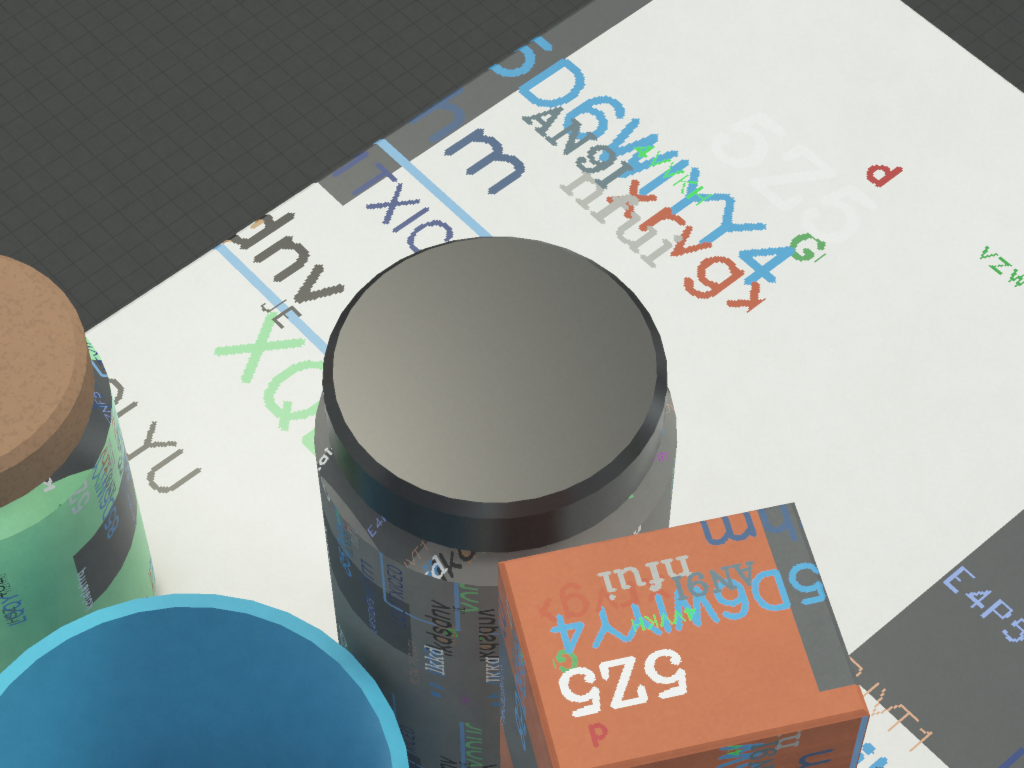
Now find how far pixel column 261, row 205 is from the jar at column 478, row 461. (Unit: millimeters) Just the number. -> 1033
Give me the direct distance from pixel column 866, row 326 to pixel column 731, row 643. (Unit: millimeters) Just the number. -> 283
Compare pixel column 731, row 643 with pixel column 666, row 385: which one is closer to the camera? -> pixel column 731, row 643
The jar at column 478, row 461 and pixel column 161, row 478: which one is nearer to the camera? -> jar at column 478, row 461
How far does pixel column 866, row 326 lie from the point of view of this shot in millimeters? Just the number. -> 614
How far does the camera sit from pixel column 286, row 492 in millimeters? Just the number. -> 586
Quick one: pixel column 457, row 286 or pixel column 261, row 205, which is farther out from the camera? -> pixel column 261, row 205
